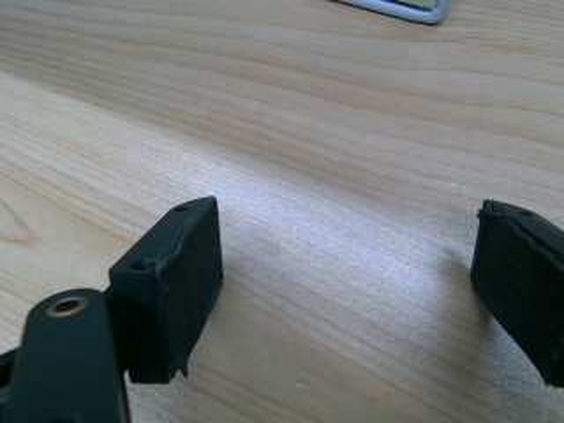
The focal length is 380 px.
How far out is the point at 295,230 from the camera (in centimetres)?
11.3

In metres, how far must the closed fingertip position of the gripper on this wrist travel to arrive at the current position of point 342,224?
0.003

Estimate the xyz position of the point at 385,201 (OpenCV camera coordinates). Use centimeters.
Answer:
(3.2, -0.3, 11.5)

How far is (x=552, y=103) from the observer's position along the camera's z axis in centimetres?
12.9

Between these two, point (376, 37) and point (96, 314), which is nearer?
point (96, 314)

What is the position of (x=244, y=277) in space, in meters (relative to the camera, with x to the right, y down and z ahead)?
(-0.010, 0.018, 0.107)

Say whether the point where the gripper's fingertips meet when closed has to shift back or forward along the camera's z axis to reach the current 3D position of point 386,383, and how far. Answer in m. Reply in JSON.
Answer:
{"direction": "back", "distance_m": 0.019}

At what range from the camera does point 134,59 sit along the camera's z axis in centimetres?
15.2

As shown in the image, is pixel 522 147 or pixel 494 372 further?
pixel 522 147

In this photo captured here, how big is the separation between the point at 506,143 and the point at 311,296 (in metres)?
0.084

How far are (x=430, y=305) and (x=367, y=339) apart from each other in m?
0.020

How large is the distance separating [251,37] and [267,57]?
1.3 cm

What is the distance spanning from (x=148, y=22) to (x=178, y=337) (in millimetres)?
140

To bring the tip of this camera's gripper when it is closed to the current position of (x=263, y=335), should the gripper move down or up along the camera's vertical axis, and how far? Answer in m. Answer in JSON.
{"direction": "down", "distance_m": 0.026}

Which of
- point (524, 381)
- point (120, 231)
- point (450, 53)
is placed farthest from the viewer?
point (450, 53)

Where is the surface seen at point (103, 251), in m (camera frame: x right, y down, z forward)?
(-0.051, 0.011, 0.115)

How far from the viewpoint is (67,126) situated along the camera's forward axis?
0.452 ft

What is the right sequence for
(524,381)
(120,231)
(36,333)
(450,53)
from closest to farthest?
1. (36,333)
2. (524,381)
3. (120,231)
4. (450,53)

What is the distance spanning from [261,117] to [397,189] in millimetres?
53

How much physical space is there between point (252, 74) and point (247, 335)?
9.4cm

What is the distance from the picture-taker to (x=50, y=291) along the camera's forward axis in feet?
0.361

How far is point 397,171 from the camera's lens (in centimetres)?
12.0

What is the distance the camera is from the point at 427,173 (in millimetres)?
119

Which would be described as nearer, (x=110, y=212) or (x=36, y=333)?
(x=36, y=333)

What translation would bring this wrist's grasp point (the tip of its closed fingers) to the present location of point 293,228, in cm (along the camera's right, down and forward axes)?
(-1.6, -0.2, 0.2)

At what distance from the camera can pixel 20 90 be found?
147 millimetres

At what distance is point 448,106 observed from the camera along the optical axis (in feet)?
0.429
